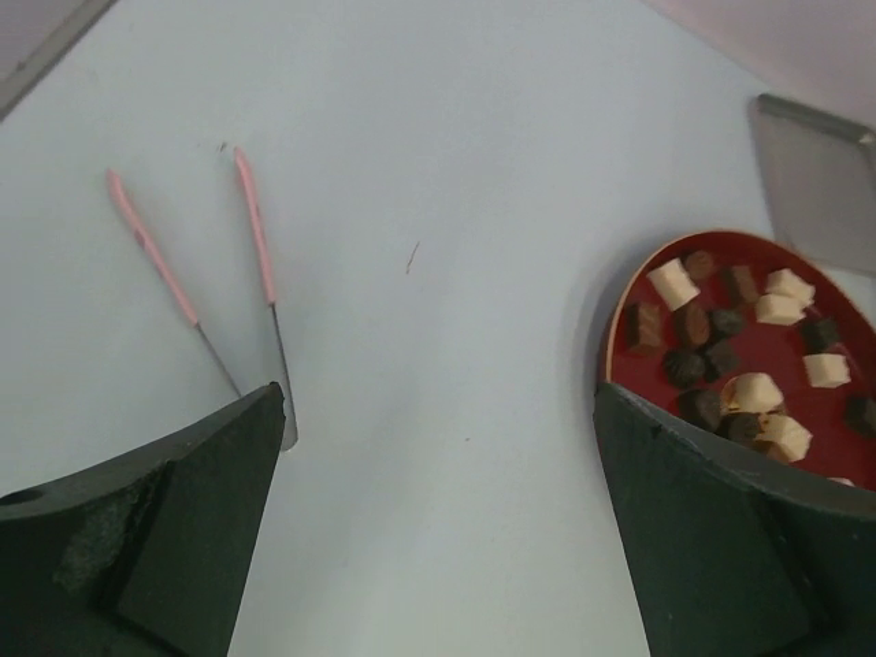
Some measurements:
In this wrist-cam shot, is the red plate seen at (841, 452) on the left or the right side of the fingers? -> Right.
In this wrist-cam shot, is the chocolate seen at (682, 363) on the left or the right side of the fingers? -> Right.
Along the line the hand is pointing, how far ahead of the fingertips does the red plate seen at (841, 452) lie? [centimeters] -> 11.5 cm.
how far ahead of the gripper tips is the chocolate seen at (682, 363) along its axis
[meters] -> 0.146 m.
